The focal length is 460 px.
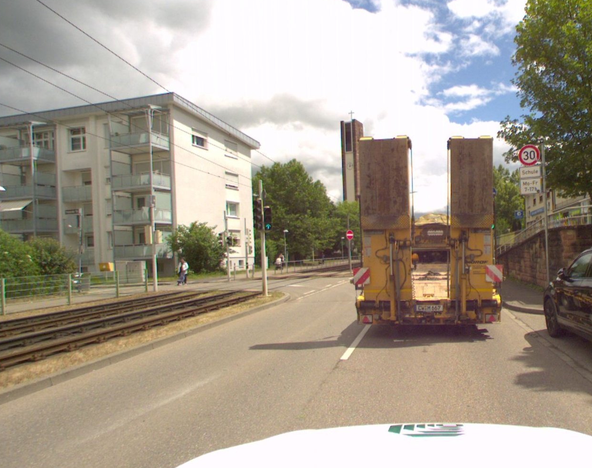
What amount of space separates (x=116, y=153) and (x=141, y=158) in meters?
1.64

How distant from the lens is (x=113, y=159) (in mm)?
42651

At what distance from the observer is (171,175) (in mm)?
39734

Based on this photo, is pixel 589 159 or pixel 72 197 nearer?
pixel 589 159

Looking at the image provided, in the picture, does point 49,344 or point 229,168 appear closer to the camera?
point 49,344

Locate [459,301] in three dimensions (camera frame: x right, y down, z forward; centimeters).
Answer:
(278, 113, 737)

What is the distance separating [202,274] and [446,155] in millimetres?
30960

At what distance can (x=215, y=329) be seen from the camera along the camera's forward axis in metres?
10.1

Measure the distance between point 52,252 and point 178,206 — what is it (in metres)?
17.4

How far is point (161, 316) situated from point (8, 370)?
636cm

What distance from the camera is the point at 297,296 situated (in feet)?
55.5

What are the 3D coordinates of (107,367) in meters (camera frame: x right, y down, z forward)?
(-2.41, 1.80, 7.15)

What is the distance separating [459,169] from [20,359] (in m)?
7.84

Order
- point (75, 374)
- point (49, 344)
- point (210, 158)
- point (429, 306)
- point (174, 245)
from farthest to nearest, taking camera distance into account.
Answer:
point (210, 158) → point (174, 245) → point (49, 344) → point (429, 306) → point (75, 374)

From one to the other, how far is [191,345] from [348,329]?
9.01 feet

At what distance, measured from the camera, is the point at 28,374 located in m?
7.69

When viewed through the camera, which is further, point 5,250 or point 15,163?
point 15,163

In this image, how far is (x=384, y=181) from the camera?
24.7ft

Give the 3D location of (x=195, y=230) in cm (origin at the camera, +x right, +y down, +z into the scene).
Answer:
(-673, -17, 3720)

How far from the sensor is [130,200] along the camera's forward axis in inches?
1625

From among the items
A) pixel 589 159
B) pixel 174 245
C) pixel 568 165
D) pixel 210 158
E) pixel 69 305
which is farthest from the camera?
pixel 210 158

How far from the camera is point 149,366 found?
699cm

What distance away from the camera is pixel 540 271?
12.8 m
